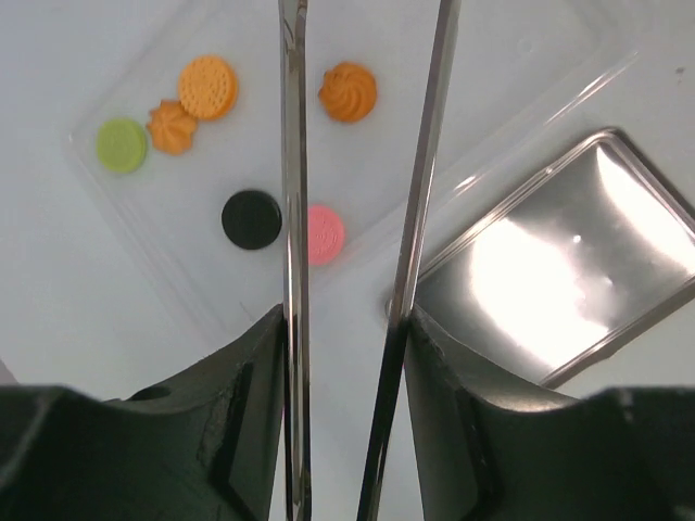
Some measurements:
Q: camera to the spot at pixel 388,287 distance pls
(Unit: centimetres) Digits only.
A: 31.4
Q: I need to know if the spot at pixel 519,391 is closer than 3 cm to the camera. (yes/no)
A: no
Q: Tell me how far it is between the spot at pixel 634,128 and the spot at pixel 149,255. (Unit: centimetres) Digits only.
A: 37.3
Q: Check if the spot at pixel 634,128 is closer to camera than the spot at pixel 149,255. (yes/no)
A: yes
